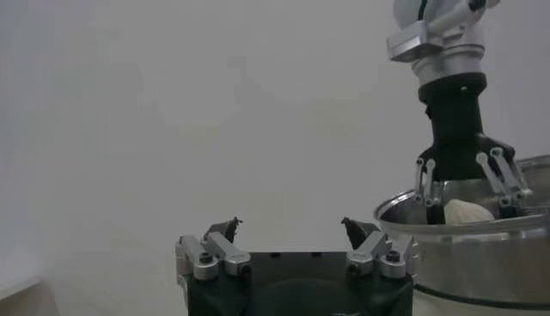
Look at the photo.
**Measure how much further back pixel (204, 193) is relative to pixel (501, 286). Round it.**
36 centimetres.

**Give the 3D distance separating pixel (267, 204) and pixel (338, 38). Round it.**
39 centimetres.

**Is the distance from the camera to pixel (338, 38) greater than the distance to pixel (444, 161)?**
Yes.

